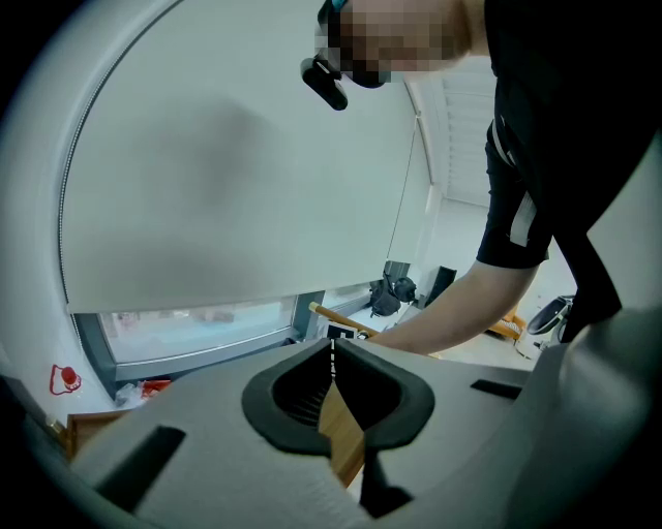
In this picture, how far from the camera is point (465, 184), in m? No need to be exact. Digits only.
2.3
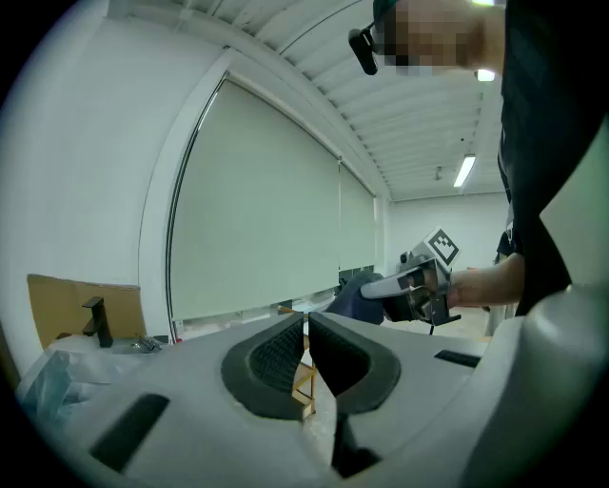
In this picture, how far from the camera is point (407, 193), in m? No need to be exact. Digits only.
2.9
